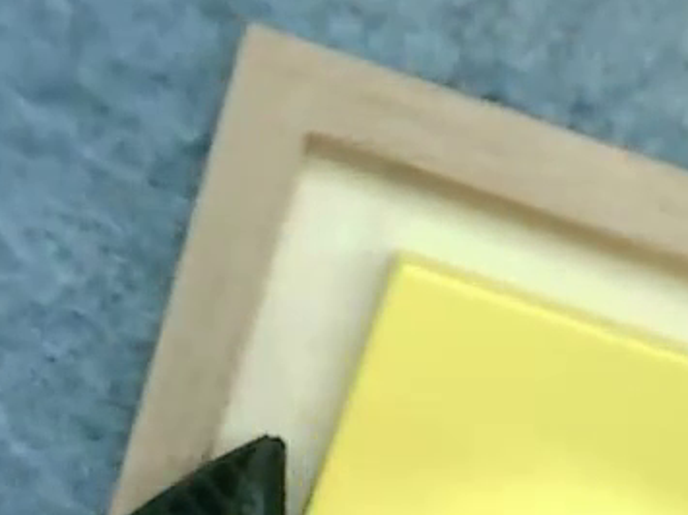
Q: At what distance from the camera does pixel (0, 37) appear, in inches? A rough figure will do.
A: 4
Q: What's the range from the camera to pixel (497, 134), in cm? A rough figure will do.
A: 10
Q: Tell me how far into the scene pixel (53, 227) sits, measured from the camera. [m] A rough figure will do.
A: 0.11
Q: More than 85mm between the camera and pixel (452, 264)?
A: Yes.
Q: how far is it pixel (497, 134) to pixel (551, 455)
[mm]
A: 40
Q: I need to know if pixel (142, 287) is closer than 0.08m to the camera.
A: No.
